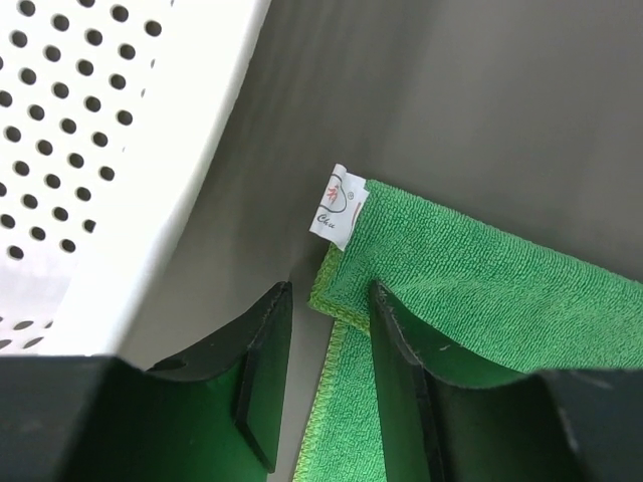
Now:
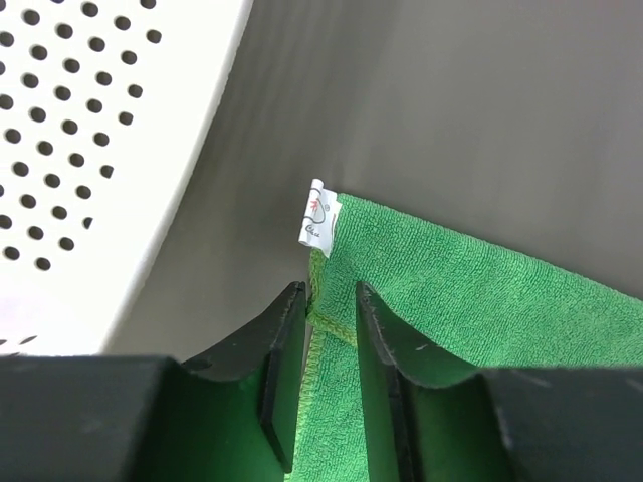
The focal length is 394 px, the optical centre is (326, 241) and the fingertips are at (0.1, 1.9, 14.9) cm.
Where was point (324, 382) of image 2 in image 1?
[343, 377]
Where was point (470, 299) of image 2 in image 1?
[508, 302]
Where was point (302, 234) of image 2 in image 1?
[314, 224]
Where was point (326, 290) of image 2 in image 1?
[344, 281]
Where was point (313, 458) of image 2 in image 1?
[333, 453]
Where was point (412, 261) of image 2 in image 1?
[442, 259]
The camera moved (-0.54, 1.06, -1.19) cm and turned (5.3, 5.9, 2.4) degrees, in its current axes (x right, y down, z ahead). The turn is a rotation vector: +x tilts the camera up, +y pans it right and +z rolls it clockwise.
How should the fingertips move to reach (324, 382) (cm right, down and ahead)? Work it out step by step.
In image 1: (343, 377)
Lens distortion: small
Without the rotation = (343, 377) rotated by (-5.3, -5.9, -2.4) degrees = (309, 419)
Parallax in y = 419 - 382 = 37 px
Pixels from centre = 419 - 241 = 178 px
Depth = (focal length · move down - pixels from centre · move ahead) / parallax = (394 · 1.06 - 178 · (-1.19)) / 37 = (417.64 - (-211.82)) / 37 = 629.46 / 37 = 17.0 cm
Right of the camera = (x - centre x) · depth / focal length = (324 - 326) · 17.0 / 394 = -0.1 cm
Down from the camera = (y - centre y) · depth / focal length = (382 - 241) · 17.0 / 394 = 6.1 cm
Offset = (right, down, depth) - fingertips = (-0.1, 6.1, 17.0) - (0.1, 1.9, 14.9) = (-0.2, 4.2, 2.1) cm
Would closing now pinch that exact spot? no
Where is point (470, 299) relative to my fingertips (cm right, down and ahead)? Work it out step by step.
In image 1: (508, 302)
Lens distortion: small
Without the rotation = (508, 302) rotated by (-5.3, -5.9, -2.4) degrees = (467, 330)
Parallax in y = 330 - 299 = 31 px
Pixels from centre = 330 - 241 = 89 px
Depth = (focal length · move down - pixels from centre · move ahead) / parallax = (394 · 1.06 - 89 · (-1.19)) / 31 = (417.64 - (-105.91)) / 31 = 523.55 / 31 = 16.9 cm
Right of the camera = (x - centre x) · depth / focal length = (470 - 326) · 16.9 / 394 = 6.2 cm
Down from the camera = (y - centre y) · depth / focal length = (299 - 241) · 16.9 / 394 = 2.5 cm
Offset = (right, down, depth) - fingertips = (6.2, 2.5, 16.9) - (0.1, 1.9, 14.9) = (6.1, 0.6, 2.0) cm
Would closing now pinch that exact spot? no
